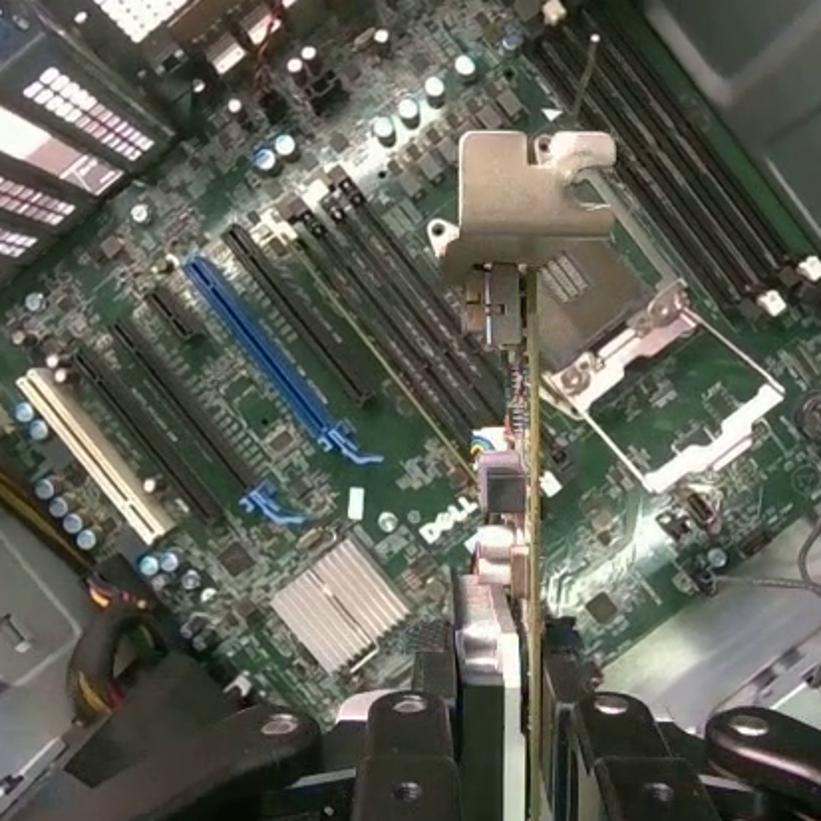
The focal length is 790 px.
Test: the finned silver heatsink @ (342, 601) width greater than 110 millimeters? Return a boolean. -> False
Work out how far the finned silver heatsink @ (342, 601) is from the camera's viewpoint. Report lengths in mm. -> 324 millimeters
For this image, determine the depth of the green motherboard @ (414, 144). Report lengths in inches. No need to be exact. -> 13 inches
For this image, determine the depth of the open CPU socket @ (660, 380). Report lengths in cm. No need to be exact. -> 33 centimeters
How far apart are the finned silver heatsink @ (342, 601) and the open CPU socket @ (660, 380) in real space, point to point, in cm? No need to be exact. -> 16 centimeters
